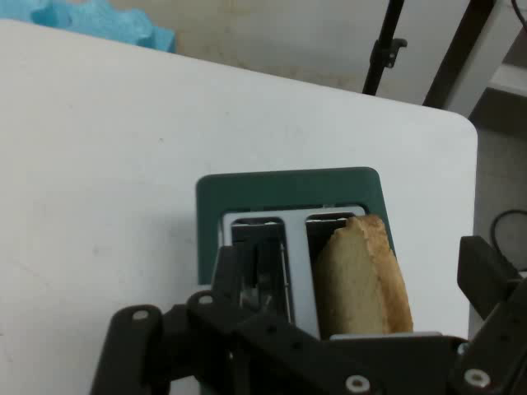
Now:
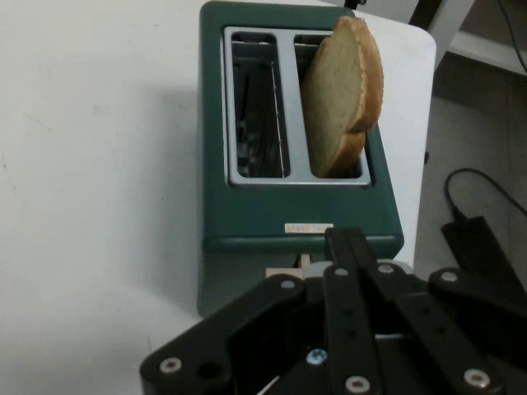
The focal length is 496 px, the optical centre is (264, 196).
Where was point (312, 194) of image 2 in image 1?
out of view
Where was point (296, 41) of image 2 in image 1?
[308, 220]
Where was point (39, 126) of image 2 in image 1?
[36, 278]
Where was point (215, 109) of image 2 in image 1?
hidden
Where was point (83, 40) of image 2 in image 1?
[83, 165]
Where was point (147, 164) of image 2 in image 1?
hidden
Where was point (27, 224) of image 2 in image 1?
out of view
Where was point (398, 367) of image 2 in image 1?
on the gripper
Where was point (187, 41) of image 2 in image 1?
[195, 155]
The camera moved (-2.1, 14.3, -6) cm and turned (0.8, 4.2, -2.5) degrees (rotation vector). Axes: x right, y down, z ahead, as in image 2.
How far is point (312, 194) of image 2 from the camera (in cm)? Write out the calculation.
Match in image 1: out of view, so can't triangulate
Depth ≈ 31.6 cm
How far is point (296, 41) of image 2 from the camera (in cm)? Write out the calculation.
Match in image 1: (308, 220)
Lens distortion: small
Corrected for the turn = (308, 220) rotated by (-0.8, -4.2, 2.5) degrees = (270, 228)
Shift in y = 228 − 41 = 187 px
Pixels from centre = 228 − 196 = 32 px
Depth = (focal length × move down − pixels from centre × move ahead) / shift = (496 × 14.3 − 32 × (-6)) / 187 = (7092.8 − (-192)) / 187 = 7284.8 / 187 = 39.0 cm
